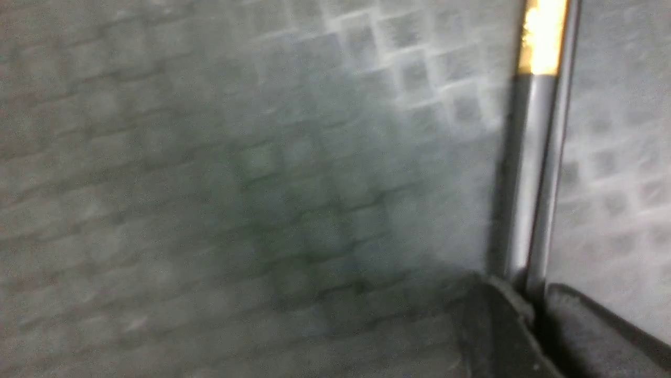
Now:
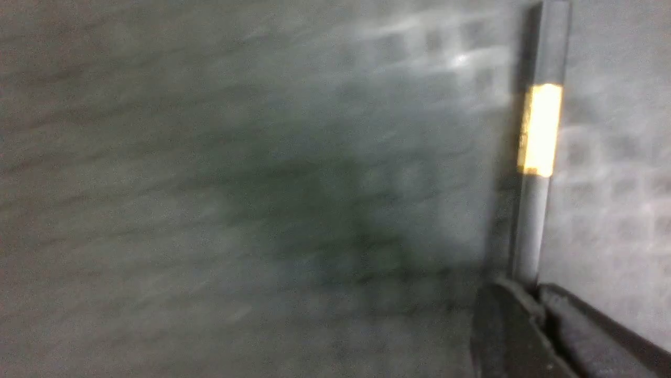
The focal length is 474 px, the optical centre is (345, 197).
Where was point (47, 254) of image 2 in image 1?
out of view
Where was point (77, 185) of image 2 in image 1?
out of view
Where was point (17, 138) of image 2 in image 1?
out of view
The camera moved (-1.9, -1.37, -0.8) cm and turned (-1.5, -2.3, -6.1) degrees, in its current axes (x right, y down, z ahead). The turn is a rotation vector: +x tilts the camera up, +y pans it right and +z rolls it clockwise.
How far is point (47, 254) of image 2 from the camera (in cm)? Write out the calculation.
Match in image 1: out of view, so can't triangulate
Depth by eye ≈ 13.8 cm
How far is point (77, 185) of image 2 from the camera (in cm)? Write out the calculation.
Match in image 1: out of view, so can't triangulate
Depth by eye ≈ 13.4 cm
